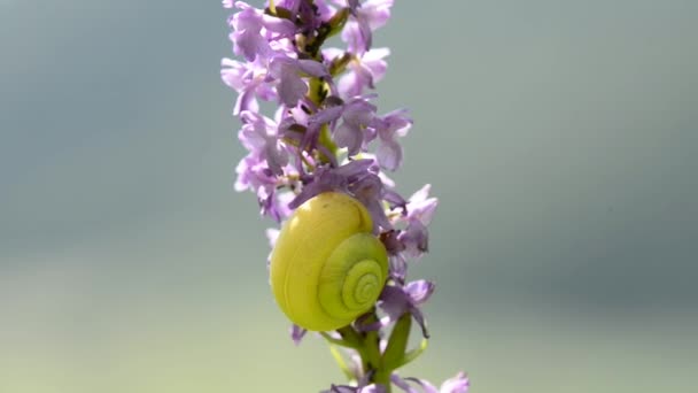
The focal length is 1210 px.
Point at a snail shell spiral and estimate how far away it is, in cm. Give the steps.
Position in the image: (327, 263)
Endpoints: (316, 330), (341, 193)
Size in pixels = √((341 - 316)² + (330 - 193)²) = 139 px
True size ≈ 2.0 cm
Distance from the camera = focal length × true size / size in pixels = 1210 × 2.0 / 139 = 17.4 cm
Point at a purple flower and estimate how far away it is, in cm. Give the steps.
Position in the image: (350, 185)
Endpoints: (309, 177), (381, 195)
Size in pixels = √((381 - 309)² + (195 - 177)²) = 74 px
True size ≈ 1.1 cm
Distance from the camera = focal length × true size / size in pixels = 1210 × 1.1 / 74 = 18.0 cm
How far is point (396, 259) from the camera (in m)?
0.183
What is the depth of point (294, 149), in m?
0.180
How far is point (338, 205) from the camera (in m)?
0.174
